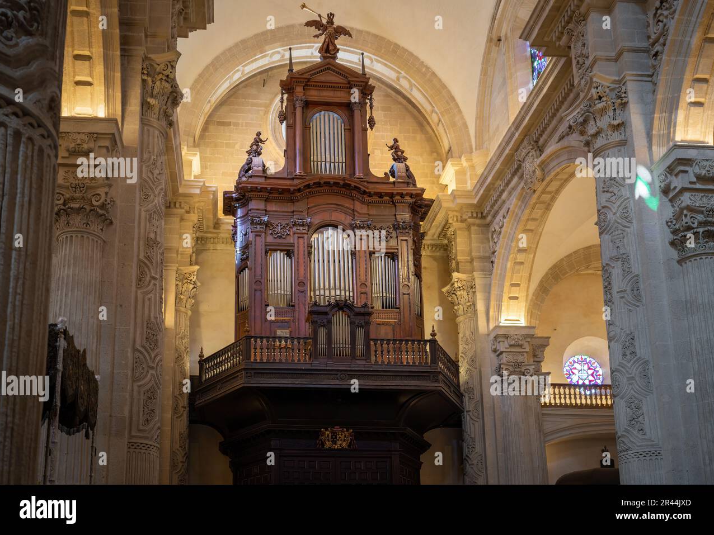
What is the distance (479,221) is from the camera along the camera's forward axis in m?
22.9

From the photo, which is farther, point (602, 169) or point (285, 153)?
point (285, 153)

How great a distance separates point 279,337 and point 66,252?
8674 mm

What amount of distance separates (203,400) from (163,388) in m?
1.01

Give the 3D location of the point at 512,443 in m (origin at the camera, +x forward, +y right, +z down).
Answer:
(20.85, 3.44, 3.88)

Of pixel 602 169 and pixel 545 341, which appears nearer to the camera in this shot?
pixel 602 169

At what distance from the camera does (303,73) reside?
23.0 m

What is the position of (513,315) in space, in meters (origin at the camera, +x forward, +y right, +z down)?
(21.91, 3.64, 1.12)

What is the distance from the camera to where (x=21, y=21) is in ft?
19.4

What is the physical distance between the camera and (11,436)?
542 cm

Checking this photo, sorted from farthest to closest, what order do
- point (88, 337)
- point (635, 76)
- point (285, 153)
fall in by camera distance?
point (285, 153) > point (635, 76) > point (88, 337)

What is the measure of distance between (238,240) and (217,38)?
5.85 meters

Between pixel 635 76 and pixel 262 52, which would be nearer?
pixel 635 76

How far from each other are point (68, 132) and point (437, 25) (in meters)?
14.4

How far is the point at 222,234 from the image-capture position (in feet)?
81.0

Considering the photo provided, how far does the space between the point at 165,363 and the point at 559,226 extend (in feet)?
31.5

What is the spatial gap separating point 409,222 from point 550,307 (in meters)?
6.78

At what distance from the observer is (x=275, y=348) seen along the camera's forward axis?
64.4 feet

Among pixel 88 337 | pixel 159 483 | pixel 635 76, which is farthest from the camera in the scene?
pixel 159 483

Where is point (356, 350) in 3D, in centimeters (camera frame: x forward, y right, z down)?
(1967, -1, 172)

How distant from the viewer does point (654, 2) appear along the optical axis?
47.1ft

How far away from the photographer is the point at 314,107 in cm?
2314

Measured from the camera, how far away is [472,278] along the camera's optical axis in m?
22.5
